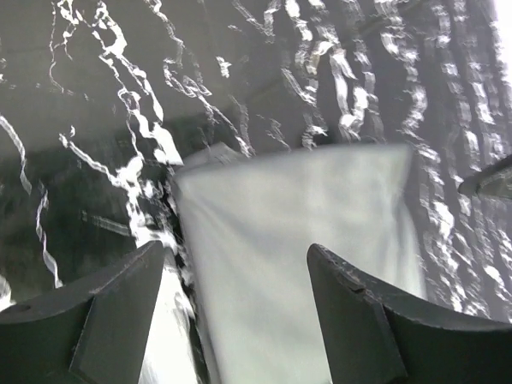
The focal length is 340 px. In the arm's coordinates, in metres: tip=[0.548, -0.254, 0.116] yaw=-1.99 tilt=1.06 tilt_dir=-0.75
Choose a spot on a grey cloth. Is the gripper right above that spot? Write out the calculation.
Grey cloth: at (252, 213)
Going straight down, the gripper lands at: (164, 248)
Gap right in the picture ≈ 0.057 m
Gap up in the picture ≈ 0.025 m
Picture right, in the arm's axes = (cos(yaw), sin(yaw)) = (cos(-1.99), sin(-1.99)) = (-0.407, -0.913)
Picture up, in the arm's axes = (-sin(yaw), cos(yaw)) = (0.913, -0.407)
Move = gap right · picture right + gap up · picture up = 0.057 · (-0.407, -0.913) + 0.025 · (0.913, -0.407) = (0.000, -0.062) m
New position = tip + move = (0.548, -0.254) + (0.000, -0.062) = (0.548, -0.316) m
Length of the move = √(0.000² + (-0.062)²) = 0.062 m
Lined up (within 0.02 m)? 0.062 ≥ 0.02, so no
